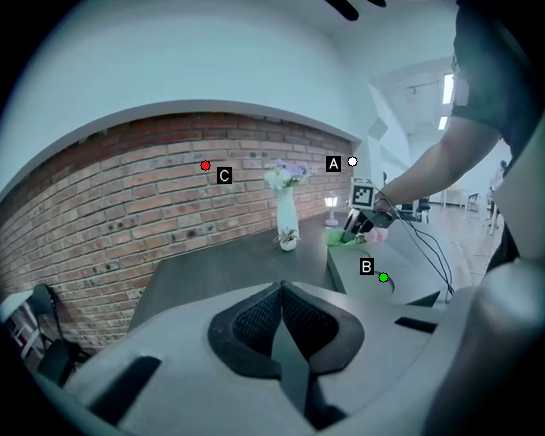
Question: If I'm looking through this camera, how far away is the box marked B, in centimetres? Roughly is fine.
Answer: Approximately 20 centimeters.

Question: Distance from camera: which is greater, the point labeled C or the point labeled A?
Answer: The point labeled A.

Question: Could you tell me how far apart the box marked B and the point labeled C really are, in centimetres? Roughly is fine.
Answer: Approximately 76 centimeters.

